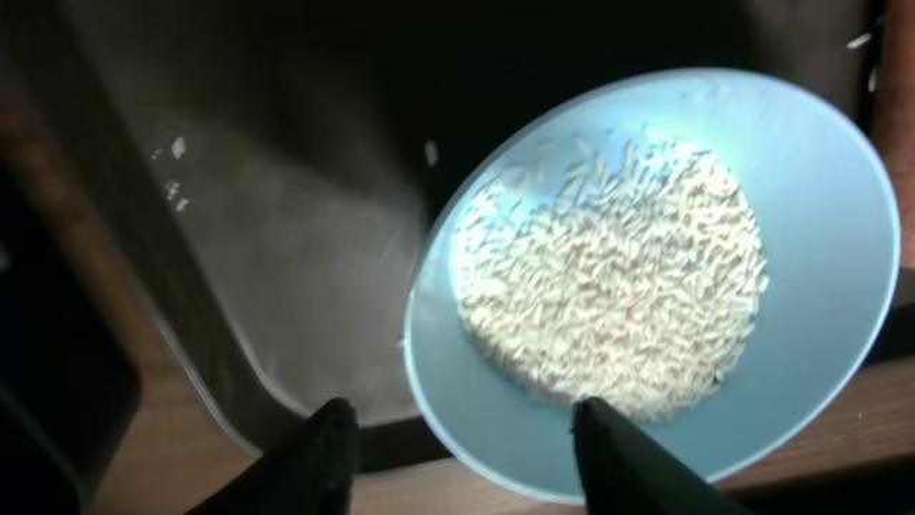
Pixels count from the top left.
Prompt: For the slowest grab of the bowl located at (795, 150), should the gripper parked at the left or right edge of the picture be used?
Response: Left.

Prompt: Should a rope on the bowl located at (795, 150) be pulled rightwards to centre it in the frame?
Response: No.

